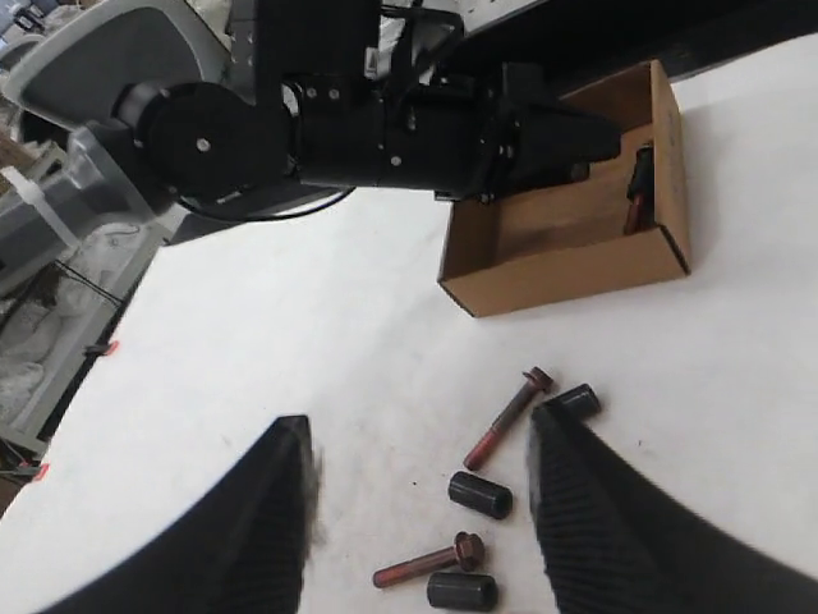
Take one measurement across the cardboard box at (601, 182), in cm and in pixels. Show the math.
Actual span: about 16.1 cm
Endpoints: (451, 213), (683, 166)
Apparent span = sqrt((683 - 451)^2 + (213 - 166)^2) = 237 px
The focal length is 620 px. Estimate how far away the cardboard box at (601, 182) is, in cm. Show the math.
Depth = focal length * actual span / apparent span = 620 * 16.1 / 237 = 42.1 cm
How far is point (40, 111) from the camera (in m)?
1.365
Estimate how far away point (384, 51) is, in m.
0.342
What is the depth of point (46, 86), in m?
1.292
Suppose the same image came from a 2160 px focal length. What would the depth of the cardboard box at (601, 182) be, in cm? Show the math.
Depth = focal length * actual span / apparent span = 2160 * 16.1 / 237 = 146.7 cm
